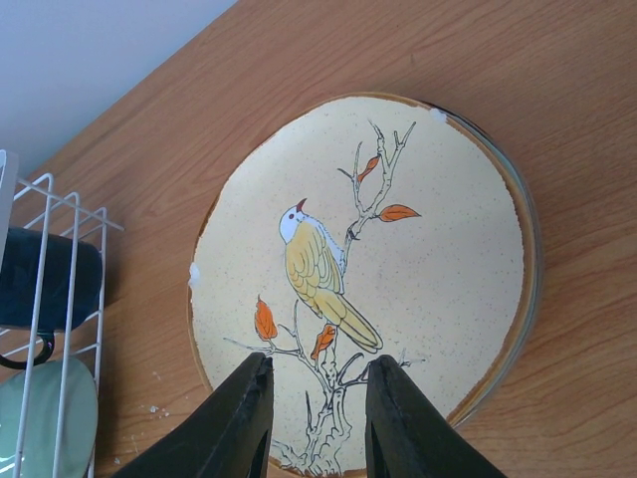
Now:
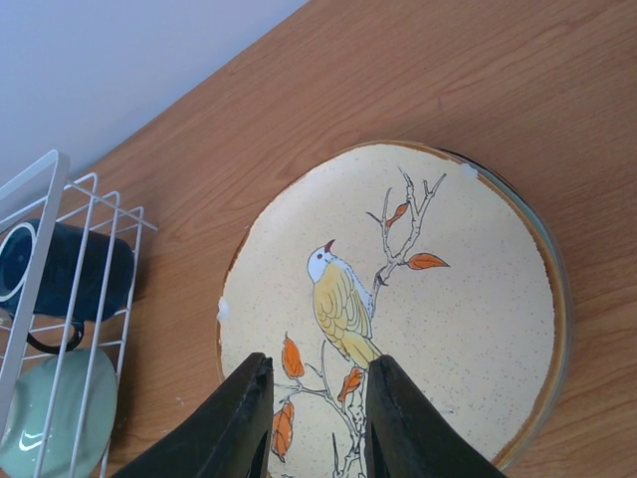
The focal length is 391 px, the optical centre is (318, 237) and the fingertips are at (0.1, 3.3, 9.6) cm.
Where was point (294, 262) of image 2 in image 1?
[265, 224]
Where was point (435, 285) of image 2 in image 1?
[406, 235]
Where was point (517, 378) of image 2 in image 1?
[488, 320]
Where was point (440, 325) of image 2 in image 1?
[412, 275]
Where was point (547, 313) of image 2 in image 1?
[517, 251]
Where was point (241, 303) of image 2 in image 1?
[213, 268]
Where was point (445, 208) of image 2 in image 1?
[415, 157]
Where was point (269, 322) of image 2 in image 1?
[241, 285]
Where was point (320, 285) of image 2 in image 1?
[292, 245]
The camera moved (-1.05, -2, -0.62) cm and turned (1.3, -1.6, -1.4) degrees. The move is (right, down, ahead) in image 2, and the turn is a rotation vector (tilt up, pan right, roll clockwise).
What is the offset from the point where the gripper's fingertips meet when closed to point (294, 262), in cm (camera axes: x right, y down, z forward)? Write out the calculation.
Match in image 1: (265, 224)
Lens distortion: small
Corrected for the turn = (265, 224) rotated by (-1.3, 1.6, 1.4) degrees = (276, 232)
Shift in y = 232 − 262 = -30 px
Pixels from centre = 232 − 237 = -5 px
Depth = (focal length × move down − pixels from centre × move ahead) / shift = (391 × (-2) − (-5) × (-0.62)) / (-30) = (-782 − 3.1) / (-30) = -785.1 / (-30) = 26.2 cm
Right of the camera = (x − centre x) × depth / focal length = (294 − 318) × 26.2 / 391 = -1.6 cm
Down from the camera = (y − centre y) × depth / focal length = (262 − 237) × 26.2 / 391 = 1.7 cm
From the fingertips = (right, down, depth) − fingertips = (-1.6, 1.7, 26.2) − (0.1, 3.3, 9.6) = (-1.7, -1.6, 16.6) cm
Would the fingertips close on that exact spot? no
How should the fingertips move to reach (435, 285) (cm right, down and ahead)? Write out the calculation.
Match in image 1: (406, 235)
Lens distortion: small
Corrected for the turn = (406, 235) rotated by (-1.3, 1.6, 1.4) degrees = (417, 246)
Shift in y = 246 − 285 = -39 px
Pixels from centre = 246 − 237 = 9 px
Depth = (focal length × move down − pixels from centre × move ahead) / shift = (391 × (-2) − 9 × (-0.62)) / (-39) = (-782 − (-5.58)) / (-39) = -776.42 / (-39) = 19.9 cm
Right of the camera = (x − centre x) × depth / focal length = (435 − 318) × 19.9 / 391 = 6.0 cm
Down from the camera = (y − centre y) × depth / focal length = (285 − 237) × 19.9 / 391 = 2.4 cm
From the fingertips = (right, down, depth) − fingertips = (6.0, 2.4, 19.9) − (0.1, 3.3, 9.6) = (5.9, -0.9, 10.3) cm
Would the fingertips close on that exact spot? no
